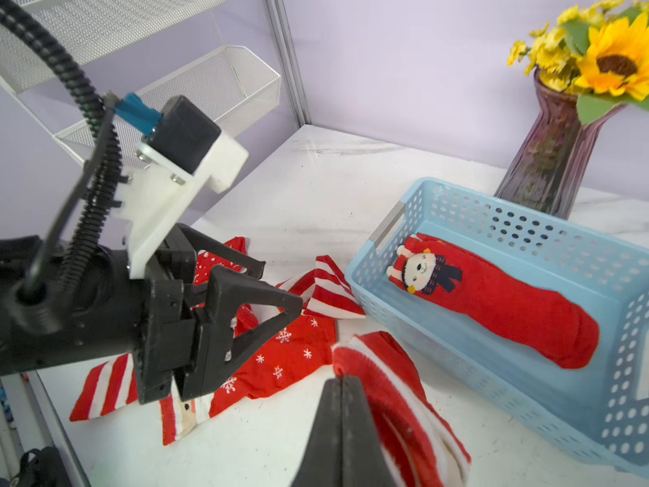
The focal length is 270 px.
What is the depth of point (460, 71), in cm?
49.0
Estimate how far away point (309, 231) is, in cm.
51.3
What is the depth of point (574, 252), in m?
0.344
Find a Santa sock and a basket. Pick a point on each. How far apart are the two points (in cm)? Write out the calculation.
Santa sock: pixel (448, 276), depth ≈ 38.5 cm
Basket: pixel (602, 410), depth ≈ 28.2 cm
Gap in the image plane ≈ 16.6 cm
Depth gap = 38.5 − 28.2 = 10.3 cm
Straight-line distance = √(gap in the image plane² + depth gap²) = √(16.6² + 10.3²) = 19.5 cm
